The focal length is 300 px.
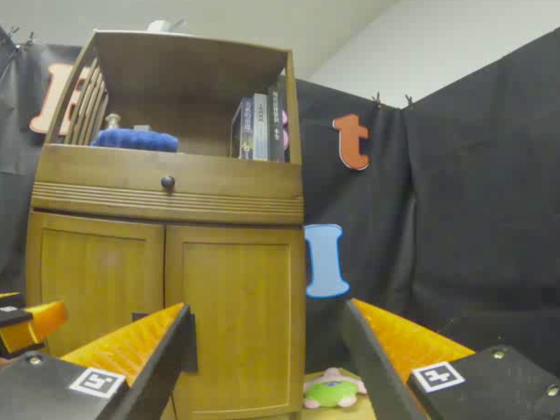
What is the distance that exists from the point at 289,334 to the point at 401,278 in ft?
2.589

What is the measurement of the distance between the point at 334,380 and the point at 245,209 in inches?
23.97

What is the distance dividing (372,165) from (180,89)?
888mm

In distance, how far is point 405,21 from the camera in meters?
1.625

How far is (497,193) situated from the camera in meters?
0.920

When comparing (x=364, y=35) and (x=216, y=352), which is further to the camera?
(x=364, y=35)

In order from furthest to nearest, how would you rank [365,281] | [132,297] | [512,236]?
[365,281]
[512,236]
[132,297]

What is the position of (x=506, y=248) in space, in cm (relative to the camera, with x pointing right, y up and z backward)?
(83.0, -18.3, -84.5)

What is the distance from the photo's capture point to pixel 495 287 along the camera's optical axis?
843 mm

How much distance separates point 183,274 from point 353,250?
0.766 meters

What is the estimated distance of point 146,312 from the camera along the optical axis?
47.3 cm

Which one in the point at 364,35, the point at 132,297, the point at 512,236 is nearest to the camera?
the point at 132,297

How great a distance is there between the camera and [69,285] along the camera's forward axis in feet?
1.397

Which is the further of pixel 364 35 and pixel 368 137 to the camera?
pixel 364 35

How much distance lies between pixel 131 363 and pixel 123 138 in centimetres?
57.6

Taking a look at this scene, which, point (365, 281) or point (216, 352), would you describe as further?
point (365, 281)

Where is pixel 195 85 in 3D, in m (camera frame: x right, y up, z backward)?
(-0.285, 0.477, -0.885)

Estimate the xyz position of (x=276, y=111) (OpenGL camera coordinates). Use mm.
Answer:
(-8, 312, -784)

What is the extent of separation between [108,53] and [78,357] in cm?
95.4

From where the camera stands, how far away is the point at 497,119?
0.948 meters

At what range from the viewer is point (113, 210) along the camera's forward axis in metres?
0.481

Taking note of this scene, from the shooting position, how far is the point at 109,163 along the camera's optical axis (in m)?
0.495

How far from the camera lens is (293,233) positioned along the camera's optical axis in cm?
60.8
